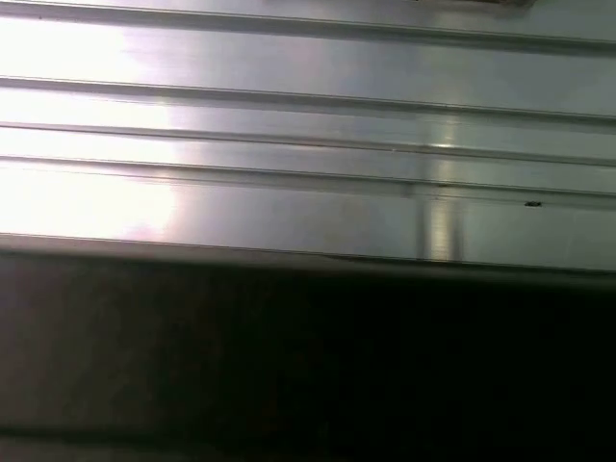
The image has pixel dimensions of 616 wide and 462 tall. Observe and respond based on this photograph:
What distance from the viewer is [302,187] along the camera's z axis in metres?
0.203

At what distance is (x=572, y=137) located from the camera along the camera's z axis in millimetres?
199

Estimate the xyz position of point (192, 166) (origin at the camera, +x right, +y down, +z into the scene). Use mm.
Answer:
(-60, -36, 200)

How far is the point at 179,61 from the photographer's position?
0.195m

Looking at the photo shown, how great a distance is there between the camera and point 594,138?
0.652ft

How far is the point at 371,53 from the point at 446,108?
4.8 centimetres

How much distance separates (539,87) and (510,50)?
24 millimetres

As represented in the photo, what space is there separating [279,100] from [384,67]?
5.6 cm

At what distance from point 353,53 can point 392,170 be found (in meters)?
0.063

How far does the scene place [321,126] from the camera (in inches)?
7.79

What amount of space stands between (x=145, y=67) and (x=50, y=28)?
0.053 meters

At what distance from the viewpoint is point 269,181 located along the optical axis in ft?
0.661

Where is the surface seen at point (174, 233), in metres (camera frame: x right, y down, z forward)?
(-0.069, -0.001, 0.201)

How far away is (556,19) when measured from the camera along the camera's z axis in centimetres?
19.5

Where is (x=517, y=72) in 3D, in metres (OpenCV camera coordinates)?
(0.109, -0.084, 0.196)

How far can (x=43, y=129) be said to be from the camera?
0.648 ft

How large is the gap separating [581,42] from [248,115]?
176 mm

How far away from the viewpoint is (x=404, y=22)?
0.195 meters
